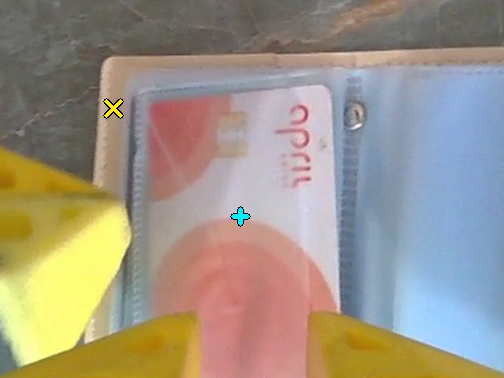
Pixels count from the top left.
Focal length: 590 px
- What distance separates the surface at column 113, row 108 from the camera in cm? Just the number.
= 17.9
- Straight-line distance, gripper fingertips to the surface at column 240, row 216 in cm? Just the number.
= 5.5
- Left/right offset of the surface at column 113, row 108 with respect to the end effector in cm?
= left 4.3
